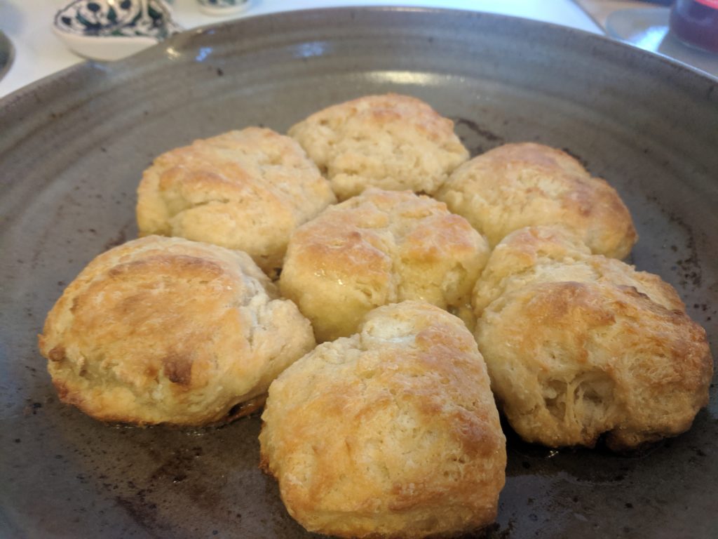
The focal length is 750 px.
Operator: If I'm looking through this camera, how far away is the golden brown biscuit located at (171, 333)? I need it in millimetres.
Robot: Maybe 196 millimetres.
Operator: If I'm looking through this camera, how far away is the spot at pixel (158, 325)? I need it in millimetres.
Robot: Maybe 197 millimetres.
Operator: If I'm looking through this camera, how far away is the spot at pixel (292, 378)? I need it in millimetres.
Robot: Maybe 191 millimetres.
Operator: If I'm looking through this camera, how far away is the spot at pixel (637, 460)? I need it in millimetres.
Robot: Maybe 195 millimetres.
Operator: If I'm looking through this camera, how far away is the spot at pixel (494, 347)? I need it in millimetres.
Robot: Maybe 200 millimetres.
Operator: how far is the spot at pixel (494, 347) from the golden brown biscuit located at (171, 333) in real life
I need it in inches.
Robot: That's roughly 3 inches.
